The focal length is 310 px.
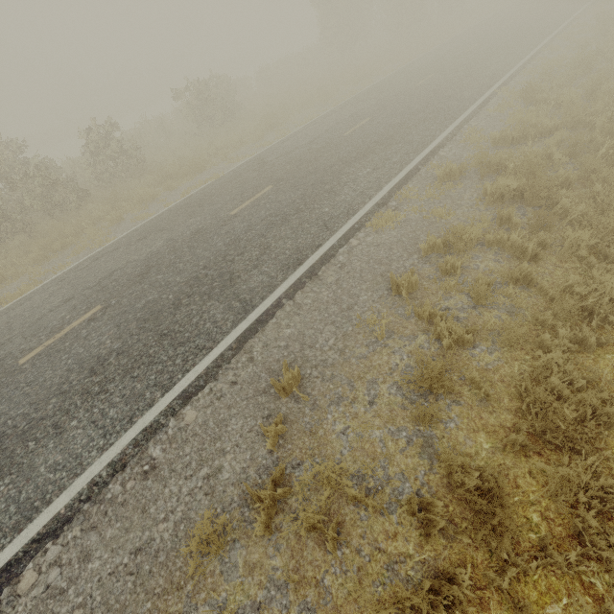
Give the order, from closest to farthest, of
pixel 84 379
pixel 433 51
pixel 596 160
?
pixel 84 379 → pixel 596 160 → pixel 433 51

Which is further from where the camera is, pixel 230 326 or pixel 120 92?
pixel 120 92

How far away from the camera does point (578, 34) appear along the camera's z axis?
14.6m

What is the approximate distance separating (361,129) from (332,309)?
9098 mm

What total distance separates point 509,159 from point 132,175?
1578 centimetres

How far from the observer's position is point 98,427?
4.59m

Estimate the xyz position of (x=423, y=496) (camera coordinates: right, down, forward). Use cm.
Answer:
(122, 198, 321)

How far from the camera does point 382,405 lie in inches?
156

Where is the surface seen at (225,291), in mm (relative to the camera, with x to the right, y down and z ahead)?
(-1652, -323, 6258)

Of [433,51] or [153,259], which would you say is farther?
[433,51]

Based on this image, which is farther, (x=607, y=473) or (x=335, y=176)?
(x=335, y=176)

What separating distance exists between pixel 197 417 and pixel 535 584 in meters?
4.12

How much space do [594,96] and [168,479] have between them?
45.0ft

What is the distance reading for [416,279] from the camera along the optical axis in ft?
16.6

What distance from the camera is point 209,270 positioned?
6938 mm

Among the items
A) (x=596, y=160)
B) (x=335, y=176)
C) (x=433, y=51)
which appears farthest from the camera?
(x=433, y=51)

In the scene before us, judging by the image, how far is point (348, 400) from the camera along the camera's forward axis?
412 centimetres

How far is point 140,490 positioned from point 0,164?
16626 millimetres

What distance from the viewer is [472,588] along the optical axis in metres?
2.73

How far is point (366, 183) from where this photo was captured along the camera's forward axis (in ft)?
27.1

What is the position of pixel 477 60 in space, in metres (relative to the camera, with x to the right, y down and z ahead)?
(8.18, -11.82, 14.75)

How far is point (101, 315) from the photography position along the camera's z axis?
262 inches

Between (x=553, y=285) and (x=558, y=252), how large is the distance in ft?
3.75
